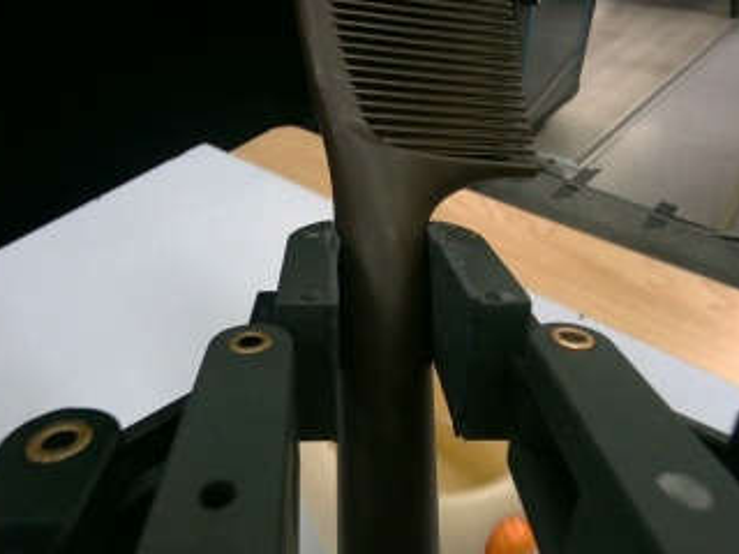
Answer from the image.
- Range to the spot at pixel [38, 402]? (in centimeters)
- approx. 29.6 centimeters
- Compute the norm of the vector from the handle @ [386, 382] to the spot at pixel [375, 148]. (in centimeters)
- approx. 4.4 centimeters
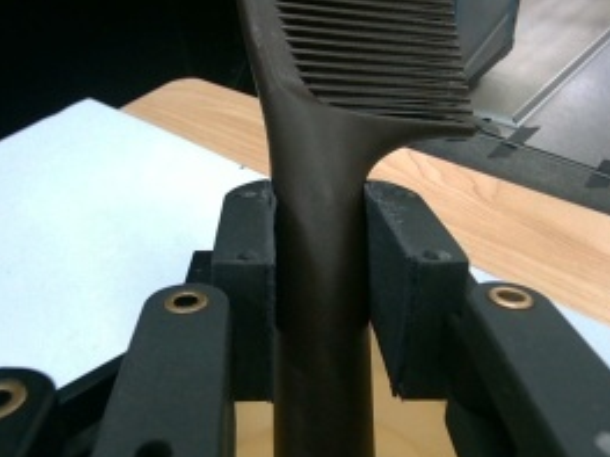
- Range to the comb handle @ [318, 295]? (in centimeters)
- approx. 9.2 centimeters
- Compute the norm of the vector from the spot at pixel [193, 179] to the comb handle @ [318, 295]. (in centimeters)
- approx. 26.2 centimeters
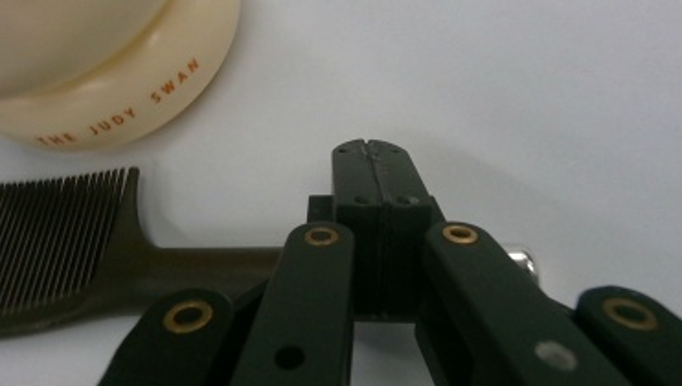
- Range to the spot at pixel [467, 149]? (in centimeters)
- approx. 11.9 centimeters
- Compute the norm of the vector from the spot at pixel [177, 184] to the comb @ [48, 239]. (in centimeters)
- approx. 4.4 centimeters
